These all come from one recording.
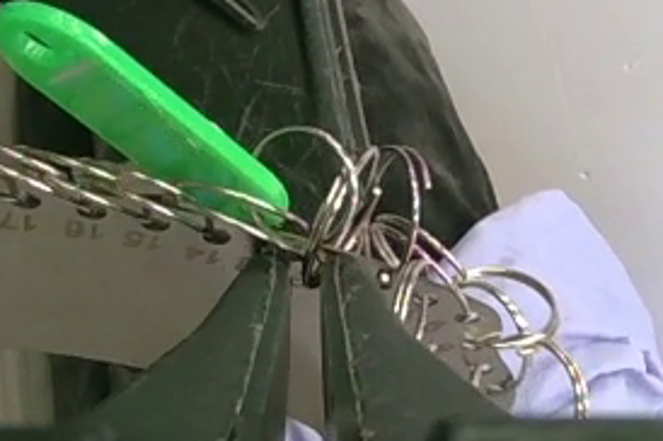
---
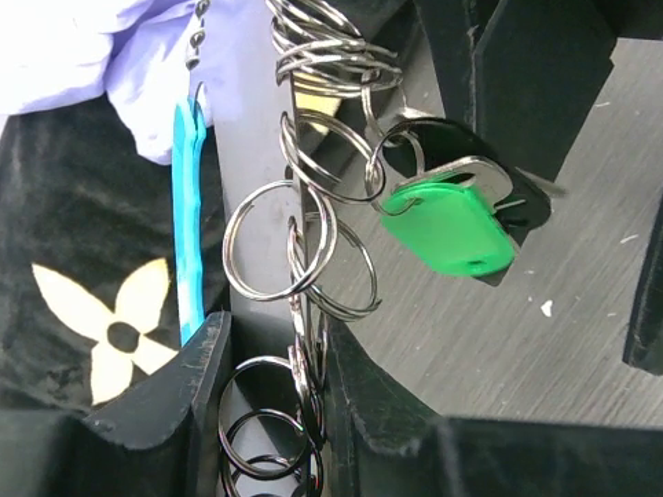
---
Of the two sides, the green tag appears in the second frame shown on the right.
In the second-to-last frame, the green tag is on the left.
